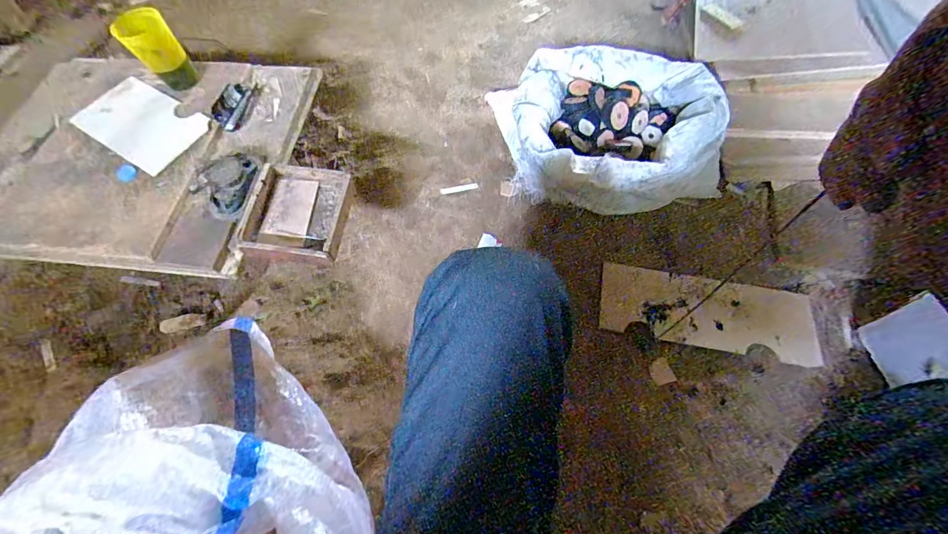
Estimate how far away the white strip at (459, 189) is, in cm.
86.0
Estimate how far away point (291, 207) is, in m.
0.603
